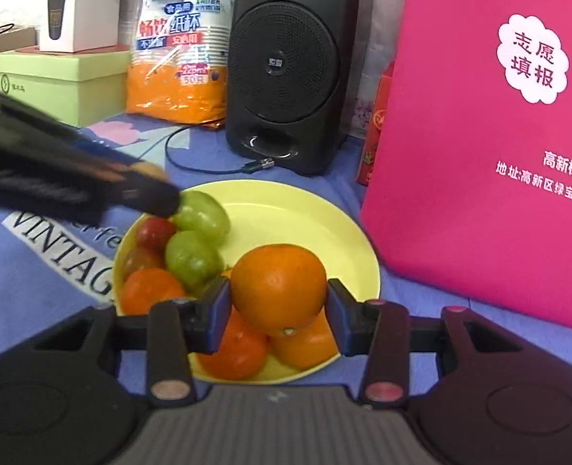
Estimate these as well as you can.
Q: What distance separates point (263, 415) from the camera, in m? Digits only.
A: 0.054
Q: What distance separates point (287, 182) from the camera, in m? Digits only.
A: 0.361
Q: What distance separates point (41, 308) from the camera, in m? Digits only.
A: 0.211
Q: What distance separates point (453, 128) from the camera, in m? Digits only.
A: 0.228
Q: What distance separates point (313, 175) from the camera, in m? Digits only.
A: 0.374
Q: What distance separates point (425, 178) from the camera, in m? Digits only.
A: 0.237
